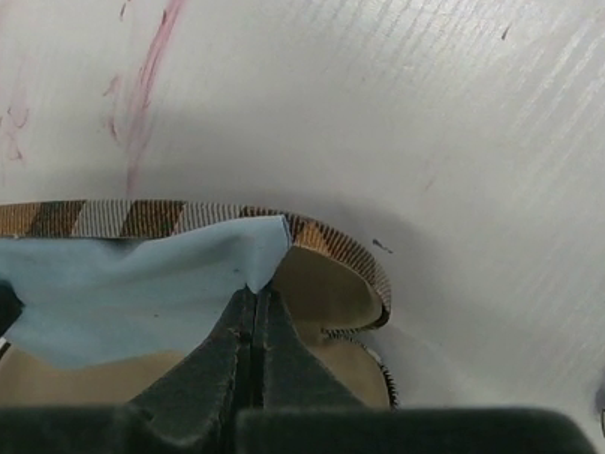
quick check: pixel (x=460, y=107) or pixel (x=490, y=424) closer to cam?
pixel (x=490, y=424)
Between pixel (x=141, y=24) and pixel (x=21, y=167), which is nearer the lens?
pixel (x=141, y=24)
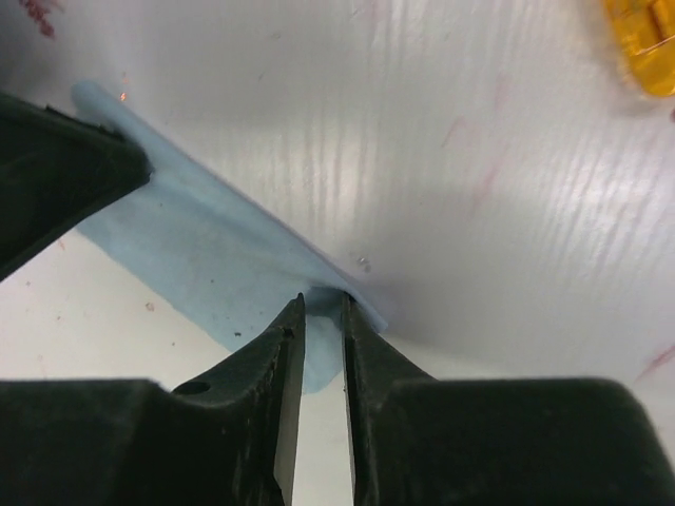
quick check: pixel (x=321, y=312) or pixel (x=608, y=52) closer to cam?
pixel (x=608, y=52)
